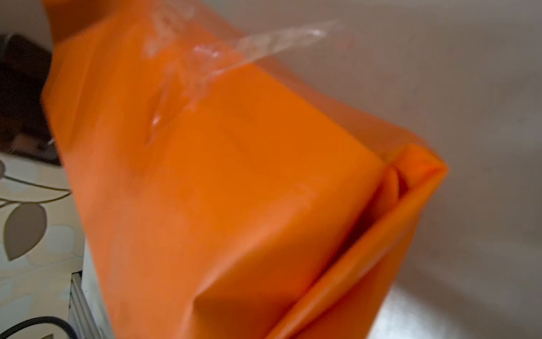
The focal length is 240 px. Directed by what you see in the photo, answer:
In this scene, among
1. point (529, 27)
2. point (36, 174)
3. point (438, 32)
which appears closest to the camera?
point (529, 27)

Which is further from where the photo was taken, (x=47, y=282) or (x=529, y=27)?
(x=47, y=282)

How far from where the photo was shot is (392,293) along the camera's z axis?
0.103 m

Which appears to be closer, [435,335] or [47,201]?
[435,335]

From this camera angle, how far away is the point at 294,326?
0.248ft

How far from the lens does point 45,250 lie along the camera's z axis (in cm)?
58.3

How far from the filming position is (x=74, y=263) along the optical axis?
2.031 ft

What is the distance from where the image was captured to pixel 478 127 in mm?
83

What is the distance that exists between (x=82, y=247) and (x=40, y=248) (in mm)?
69

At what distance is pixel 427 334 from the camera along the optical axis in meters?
0.093

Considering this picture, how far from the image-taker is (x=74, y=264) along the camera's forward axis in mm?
620

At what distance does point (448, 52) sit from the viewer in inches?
3.61

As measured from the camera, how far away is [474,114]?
0.277 feet

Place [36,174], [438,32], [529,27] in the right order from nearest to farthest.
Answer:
[529,27] → [438,32] → [36,174]

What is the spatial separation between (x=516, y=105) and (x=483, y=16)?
1.37 inches

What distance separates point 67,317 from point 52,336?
4.7cm

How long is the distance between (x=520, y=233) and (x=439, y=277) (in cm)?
3.2

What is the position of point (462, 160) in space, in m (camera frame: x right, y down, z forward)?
(0.076, -0.003, 0.087)

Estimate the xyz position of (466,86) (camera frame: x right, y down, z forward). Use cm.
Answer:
(7.7, -3.0, 8.7)

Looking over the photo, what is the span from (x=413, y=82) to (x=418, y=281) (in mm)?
81

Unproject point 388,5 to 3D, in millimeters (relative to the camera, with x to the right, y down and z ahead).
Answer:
(56, -72, 110)
